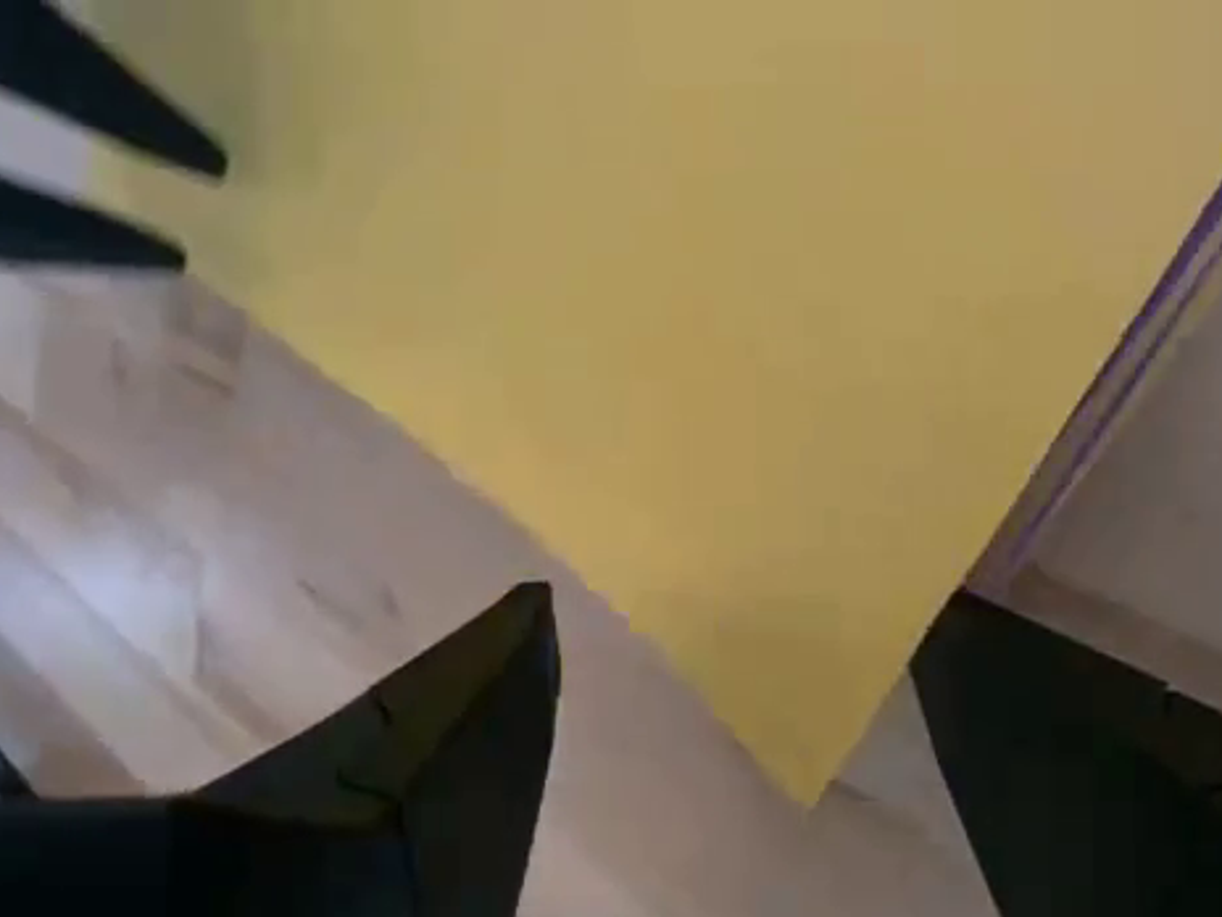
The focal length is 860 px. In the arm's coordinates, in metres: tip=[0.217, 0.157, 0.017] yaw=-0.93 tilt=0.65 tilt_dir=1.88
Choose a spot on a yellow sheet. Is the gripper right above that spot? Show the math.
Yellow sheet: pixel (720, 251)
Spot straight below the gripper: (843, 575)
Offset right in the image ≈ -0.022 m
Offset up in the image ≈ 0.049 m
Image right, in the arm's axes = (cos(yaw), sin(yaw)) = (cos(-0.93), sin(-0.93)) = (0.598, -0.802)
Image up, in the arm's axes = (-sin(yaw), cos(yaw)) = (0.802, 0.598)
Move = offset right × image right + offset up × image up = -0.022 × (0.598, -0.802) + 0.049 × (0.802, 0.598) = (0.026, 0.047) m
Target = tip + move = (0.217, 0.157) + (0.026, 0.047) = (0.243, 0.204) m
Distance to move = √(0.026² + 0.047²) = 0.054 m
Lined up (within 0.02 m)? 0.054 ≥ 0.02, so no
